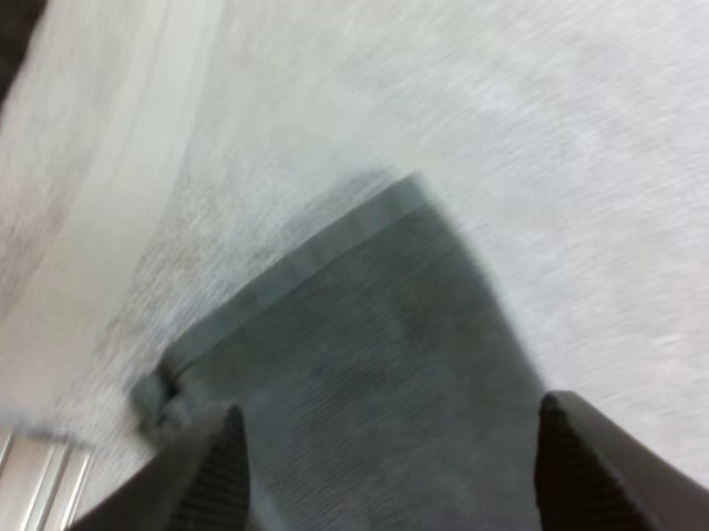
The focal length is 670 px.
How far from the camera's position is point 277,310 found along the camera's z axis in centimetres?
26.6

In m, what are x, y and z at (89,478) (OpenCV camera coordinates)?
(-0.106, 0.077, 0.259)

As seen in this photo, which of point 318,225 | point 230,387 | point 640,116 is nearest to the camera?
point 230,387

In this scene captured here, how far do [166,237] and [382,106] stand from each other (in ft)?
0.386

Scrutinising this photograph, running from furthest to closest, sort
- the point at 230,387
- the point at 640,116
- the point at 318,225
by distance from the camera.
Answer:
the point at 640,116 → the point at 318,225 → the point at 230,387

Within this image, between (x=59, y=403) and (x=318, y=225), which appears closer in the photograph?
(x=59, y=403)

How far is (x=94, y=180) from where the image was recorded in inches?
10.99

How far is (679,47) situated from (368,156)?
19.6 centimetres

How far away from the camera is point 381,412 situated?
265 millimetres

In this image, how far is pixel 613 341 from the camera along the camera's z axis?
0.331 m

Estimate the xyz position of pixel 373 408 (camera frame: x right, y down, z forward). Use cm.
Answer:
(0.2, 5.2, 26.4)

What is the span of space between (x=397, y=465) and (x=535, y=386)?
69mm

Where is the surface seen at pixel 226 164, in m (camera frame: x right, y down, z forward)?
(-0.062, -0.049, 0.296)

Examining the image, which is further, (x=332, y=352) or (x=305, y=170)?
(x=305, y=170)

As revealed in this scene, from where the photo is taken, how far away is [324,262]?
0.886ft

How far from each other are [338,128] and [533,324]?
0.130 m

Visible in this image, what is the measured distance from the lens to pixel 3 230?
0.267m

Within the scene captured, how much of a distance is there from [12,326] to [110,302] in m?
0.036

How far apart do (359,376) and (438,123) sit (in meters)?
0.135

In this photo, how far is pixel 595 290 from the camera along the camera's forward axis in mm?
334

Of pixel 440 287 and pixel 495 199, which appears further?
pixel 495 199

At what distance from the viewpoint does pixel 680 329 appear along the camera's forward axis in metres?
0.342

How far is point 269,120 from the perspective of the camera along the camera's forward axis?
30.4cm
